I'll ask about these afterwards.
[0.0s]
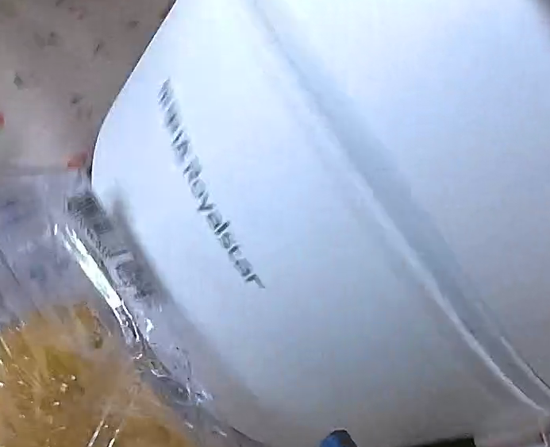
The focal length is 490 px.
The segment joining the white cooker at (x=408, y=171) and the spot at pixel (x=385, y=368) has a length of 5 centimeters.
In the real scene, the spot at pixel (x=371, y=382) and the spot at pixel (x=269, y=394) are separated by 3 centimeters, point to point.
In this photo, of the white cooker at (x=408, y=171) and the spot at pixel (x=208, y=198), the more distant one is the spot at pixel (x=208, y=198).
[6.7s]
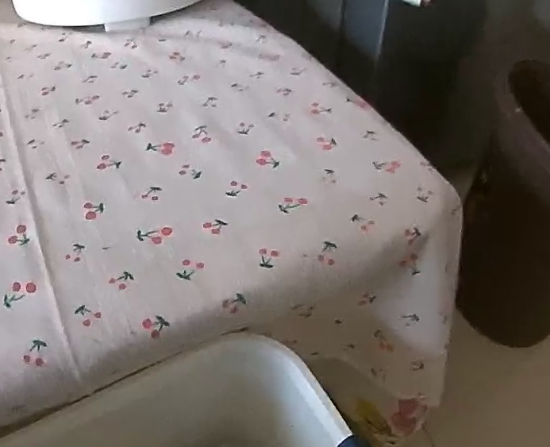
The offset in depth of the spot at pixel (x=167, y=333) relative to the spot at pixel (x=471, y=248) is -35 centimeters.
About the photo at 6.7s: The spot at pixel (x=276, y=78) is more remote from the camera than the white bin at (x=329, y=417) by 12 centimeters.
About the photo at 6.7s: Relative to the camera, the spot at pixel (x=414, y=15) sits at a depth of 48 centimeters.
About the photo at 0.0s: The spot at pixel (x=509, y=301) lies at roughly 10 centimeters from the camera.
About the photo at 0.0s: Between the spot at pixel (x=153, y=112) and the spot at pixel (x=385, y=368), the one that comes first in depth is the spot at pixel (x=385, y=368).
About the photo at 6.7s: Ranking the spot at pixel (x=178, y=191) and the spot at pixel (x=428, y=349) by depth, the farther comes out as the spot at pixel (x=428, y=349).
